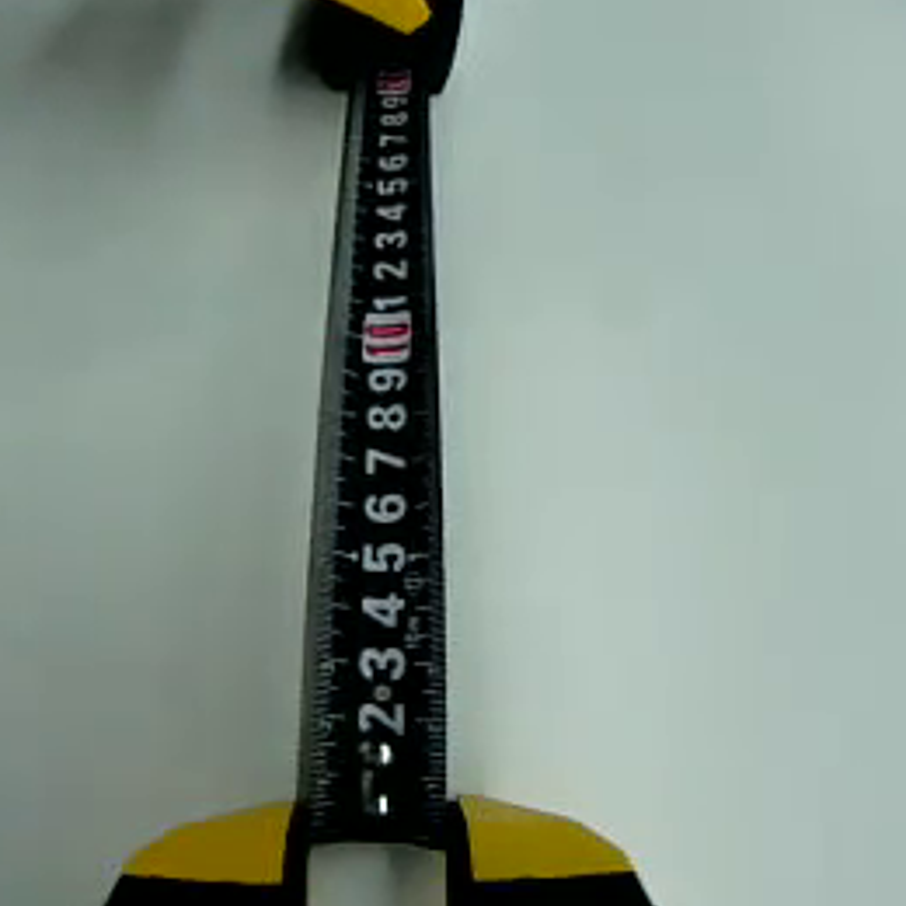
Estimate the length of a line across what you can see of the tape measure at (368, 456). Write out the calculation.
Real span ≈ 2.3 cm
Endpoints: (322, 456), (437, 456)
Apparent span = 437 - 322 = 115 px
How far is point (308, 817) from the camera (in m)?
0.10
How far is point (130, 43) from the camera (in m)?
0.24
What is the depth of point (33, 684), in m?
0.14
